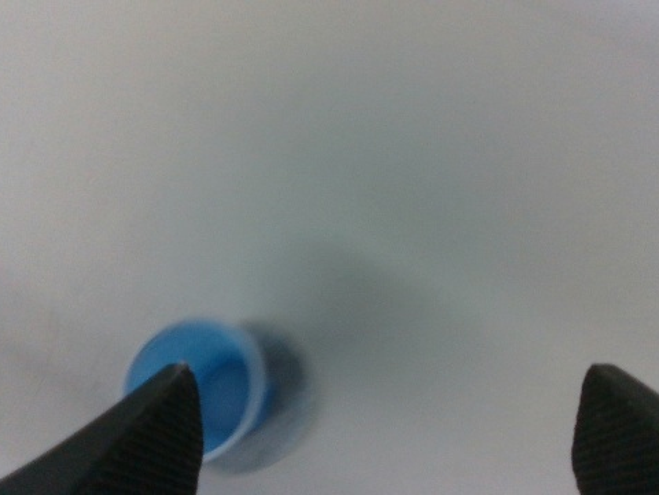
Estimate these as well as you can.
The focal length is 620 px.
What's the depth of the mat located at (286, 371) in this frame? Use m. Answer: 0.386 m
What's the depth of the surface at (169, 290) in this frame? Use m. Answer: 0.414 m
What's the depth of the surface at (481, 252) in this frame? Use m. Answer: 0.397 m
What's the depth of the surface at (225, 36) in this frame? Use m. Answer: 0.468 m
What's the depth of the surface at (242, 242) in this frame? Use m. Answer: 0.418 m
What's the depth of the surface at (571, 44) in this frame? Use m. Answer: 0.432 m
